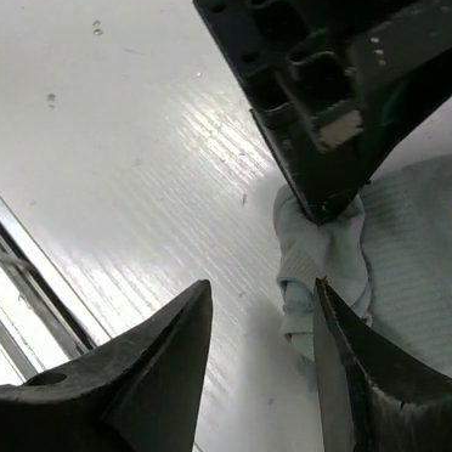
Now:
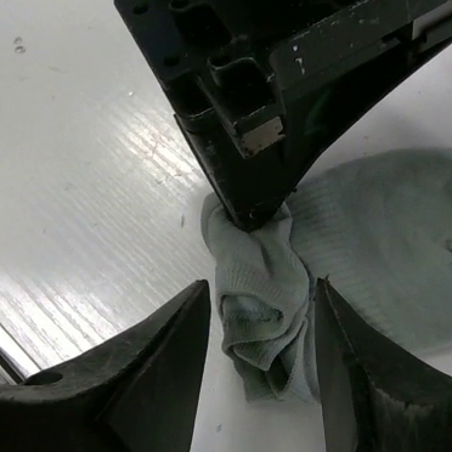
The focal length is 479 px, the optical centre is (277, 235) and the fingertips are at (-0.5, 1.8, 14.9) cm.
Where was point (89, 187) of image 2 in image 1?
[156, 164]
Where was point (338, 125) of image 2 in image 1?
[414, 116]
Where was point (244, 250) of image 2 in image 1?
[310, 242]
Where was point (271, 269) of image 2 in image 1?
[333, 262]
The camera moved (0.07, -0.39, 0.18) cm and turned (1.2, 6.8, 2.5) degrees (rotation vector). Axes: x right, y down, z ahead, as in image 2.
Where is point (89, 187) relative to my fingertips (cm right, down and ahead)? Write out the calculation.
Same point in image 1: (156, 164)
Lens distortion: small
Corrected for the turn = (156, 164) rotated by (-1.2, -6.8, -2.5) degrees = (91, 178)
Parallax in y = 178 − 187 = -9 px, too small to triangulate
Estimated depth ≈ 19.7 cm
Right of the camera = (x − centre x) × depth / focal length = (89 − 277) × 19.7 / 479 = -7.7 cm
Down from the camera = (y − centre y) × depth / focal length = (187 − 235) × 19.7 / 479 = -2.0 cm
Offset = (right, down, depth) − fingertips = (-7.7, -2.0, 19.7) − (-0.5, 1.8, 14.9) = (-7.2, -3.8, 4.8) cm
Would closing now pinch that exact spot? no
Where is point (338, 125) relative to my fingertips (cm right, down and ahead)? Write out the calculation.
Same point in image 1: (414, 116)
Lens distortion: too large to triangulate
Estimated depth ≈ 14.9 cm
Right of the camera = (x − centre x) × depth / focal length = (338 − 277) × 14.9 / 479 = 1.9 cm
Down from the camera = (y − centre y) × depth / focal length = (125 − 235) × 14.9 / 479 = -3.4 cm
Offset = (right, down, depth) − fingertips = (1.9, -3.4, 14.9) − (-0.5, 1.8, 14.9) = (2.4, -5.2, 0.0) cm
Would closing now pinch that exact spot? no
